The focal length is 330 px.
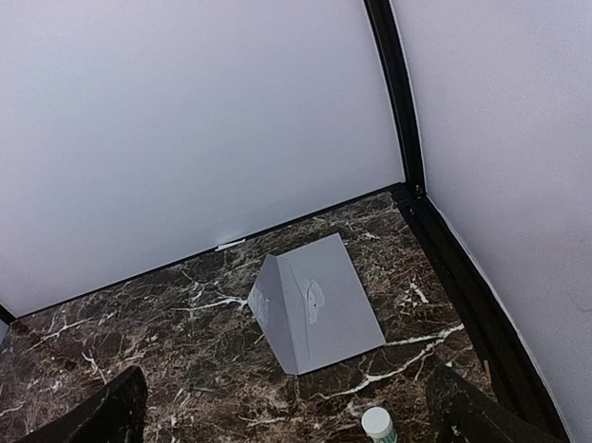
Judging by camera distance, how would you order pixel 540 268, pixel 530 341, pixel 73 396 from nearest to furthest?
pixel 540 268
pixel 530 341
pixel 73 396

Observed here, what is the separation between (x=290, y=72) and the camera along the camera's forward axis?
46.5 centimetres

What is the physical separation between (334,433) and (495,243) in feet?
0.959

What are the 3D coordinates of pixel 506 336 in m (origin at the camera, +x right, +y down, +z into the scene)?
(0.249, 0.135, 0.315)

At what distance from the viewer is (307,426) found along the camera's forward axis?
31.3 cm

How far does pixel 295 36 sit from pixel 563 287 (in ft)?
1.519

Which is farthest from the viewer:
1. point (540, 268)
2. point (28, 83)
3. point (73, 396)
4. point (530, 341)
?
point (73, 396)

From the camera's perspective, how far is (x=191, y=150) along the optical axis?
51.9cm

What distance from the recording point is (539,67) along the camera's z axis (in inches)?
6.98

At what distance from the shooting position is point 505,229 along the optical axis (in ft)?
1.055

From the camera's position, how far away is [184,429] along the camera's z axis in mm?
346

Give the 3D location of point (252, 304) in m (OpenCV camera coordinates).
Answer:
(-0.060, 0.113, 0.435)

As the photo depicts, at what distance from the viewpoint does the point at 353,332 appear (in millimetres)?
384

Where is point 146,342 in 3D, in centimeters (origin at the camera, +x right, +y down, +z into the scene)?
(-25.0, 20.5, 48.2)

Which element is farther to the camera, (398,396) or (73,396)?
(73,396)

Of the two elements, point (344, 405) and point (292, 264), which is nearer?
point (344, 405)

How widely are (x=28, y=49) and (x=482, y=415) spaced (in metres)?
0.660

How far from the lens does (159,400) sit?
38.9 centimetres

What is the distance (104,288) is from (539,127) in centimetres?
80.5

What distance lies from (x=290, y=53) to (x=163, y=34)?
0.634 ft

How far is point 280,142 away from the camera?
53.3cm

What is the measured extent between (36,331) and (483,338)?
936 mm

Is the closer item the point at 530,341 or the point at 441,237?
the point at 530,341
